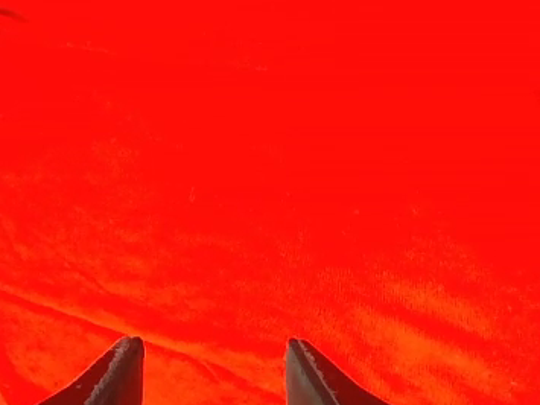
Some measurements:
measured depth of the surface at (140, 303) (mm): 291
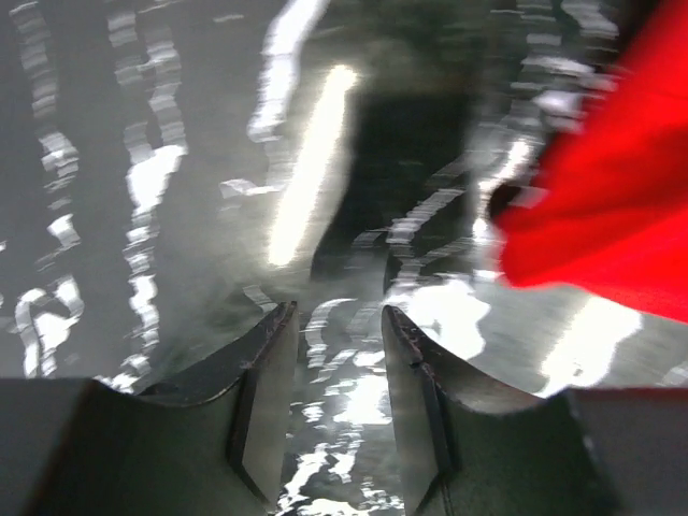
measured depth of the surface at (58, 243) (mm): 179
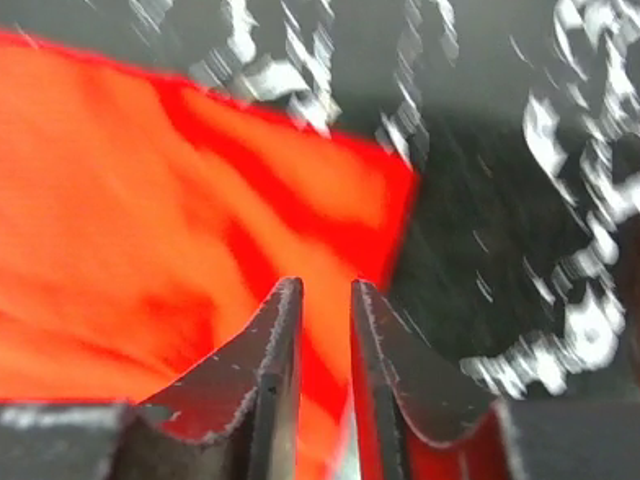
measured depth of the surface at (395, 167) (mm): 252
